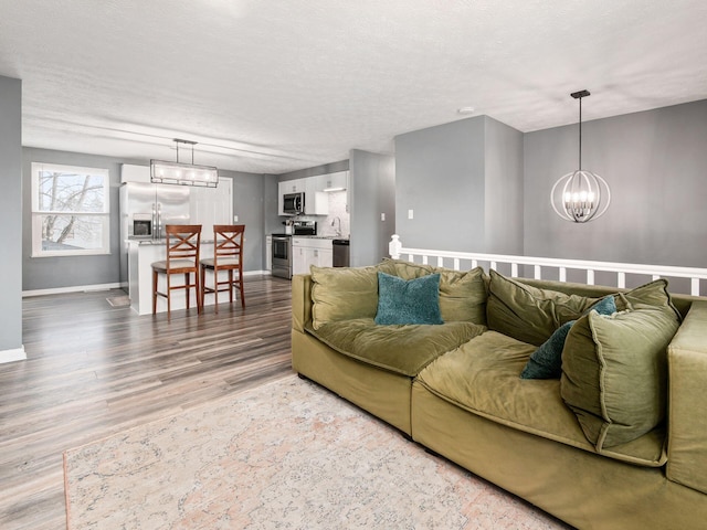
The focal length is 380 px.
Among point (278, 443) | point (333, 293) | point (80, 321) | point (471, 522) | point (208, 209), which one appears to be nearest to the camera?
point (471, 522)

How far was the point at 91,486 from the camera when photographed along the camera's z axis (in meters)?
1.69

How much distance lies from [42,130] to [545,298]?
625 cm

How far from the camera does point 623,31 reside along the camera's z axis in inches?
98.4

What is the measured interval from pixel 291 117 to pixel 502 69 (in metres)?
2.36

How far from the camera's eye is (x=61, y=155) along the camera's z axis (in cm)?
634

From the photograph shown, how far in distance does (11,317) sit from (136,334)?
1.02 m

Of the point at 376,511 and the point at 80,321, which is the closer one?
the point at 376,511

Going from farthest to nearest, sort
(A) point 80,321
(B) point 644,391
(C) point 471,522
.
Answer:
(A) point 80,321, (C) point 471,522, (B) point 644,391

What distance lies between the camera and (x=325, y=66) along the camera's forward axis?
305cm

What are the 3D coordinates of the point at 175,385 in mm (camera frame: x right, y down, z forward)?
(-1281, 869, 2736)

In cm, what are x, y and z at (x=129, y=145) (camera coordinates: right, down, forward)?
(-343, -184, 584)

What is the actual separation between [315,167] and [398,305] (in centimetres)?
592

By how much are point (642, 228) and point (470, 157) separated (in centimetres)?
212

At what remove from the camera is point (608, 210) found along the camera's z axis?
4.61 m

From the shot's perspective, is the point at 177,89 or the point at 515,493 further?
the point at 177,89

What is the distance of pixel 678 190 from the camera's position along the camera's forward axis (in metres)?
4.11

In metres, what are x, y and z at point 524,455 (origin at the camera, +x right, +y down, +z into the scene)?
(0.68, 0.76, 1.53)

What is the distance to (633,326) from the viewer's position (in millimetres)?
1363

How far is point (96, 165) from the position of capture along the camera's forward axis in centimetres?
669

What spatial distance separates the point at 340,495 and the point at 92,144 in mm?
6384

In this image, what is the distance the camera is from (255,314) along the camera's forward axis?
489cm
